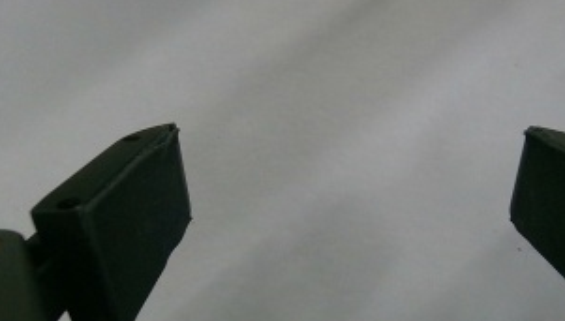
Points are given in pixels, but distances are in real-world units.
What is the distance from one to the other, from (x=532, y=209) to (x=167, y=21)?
6.36 inches

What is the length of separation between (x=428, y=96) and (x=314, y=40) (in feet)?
0.17

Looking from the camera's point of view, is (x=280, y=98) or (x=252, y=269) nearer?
(x=252, y=269)

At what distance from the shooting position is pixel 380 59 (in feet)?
0.53

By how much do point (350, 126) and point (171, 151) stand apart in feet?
0.25

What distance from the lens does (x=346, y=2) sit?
0.572 ft

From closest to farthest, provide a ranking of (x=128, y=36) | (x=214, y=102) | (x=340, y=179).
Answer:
1. (x=340, y=179)
2. (x=214, y=102)
3. (x=128, y=36)

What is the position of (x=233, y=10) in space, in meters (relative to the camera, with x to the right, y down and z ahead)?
(-0.020, -0.064, 0.183)

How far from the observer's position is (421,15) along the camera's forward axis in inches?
6.51

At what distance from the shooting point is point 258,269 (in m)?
0.14

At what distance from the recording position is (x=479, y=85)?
14.8 centimetres

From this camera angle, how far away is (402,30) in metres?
0.16

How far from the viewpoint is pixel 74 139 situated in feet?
0.56

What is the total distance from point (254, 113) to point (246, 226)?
0.04m

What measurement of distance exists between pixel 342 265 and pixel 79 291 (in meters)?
0.08

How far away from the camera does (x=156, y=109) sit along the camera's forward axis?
0.554ft

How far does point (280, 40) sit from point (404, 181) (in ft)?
0.26

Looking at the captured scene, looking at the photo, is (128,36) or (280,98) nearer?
(280,98)

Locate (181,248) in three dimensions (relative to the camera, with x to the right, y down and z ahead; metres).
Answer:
(-0.035, 0.031, 0.144)

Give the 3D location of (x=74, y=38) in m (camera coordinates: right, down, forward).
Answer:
(-0.090, -0.053, 0.191)

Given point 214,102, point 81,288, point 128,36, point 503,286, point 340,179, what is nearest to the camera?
point 81,288

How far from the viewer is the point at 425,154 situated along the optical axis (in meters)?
0.14
